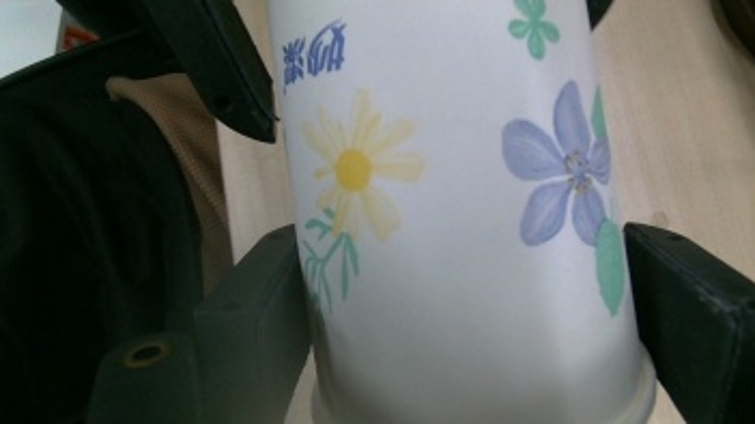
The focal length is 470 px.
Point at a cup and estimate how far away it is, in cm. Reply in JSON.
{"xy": [485, 371], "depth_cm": 5.7}
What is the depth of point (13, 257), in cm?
21.1
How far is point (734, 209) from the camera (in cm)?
15.6
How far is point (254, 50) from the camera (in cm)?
9.3
